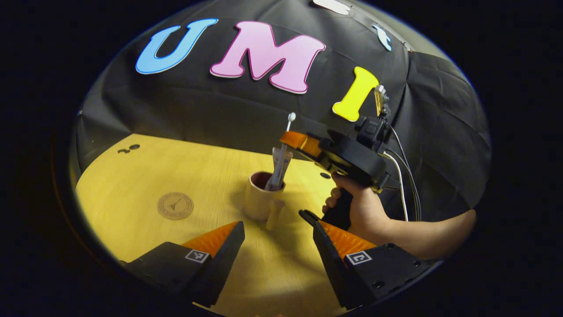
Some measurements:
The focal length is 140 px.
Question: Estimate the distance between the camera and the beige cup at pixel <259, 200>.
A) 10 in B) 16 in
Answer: A)

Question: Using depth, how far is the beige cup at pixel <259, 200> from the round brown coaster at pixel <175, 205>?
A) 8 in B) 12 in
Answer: A)

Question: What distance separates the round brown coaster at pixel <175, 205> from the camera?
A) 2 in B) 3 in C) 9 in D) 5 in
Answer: C)

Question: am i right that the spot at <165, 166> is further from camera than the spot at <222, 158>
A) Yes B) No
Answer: B)

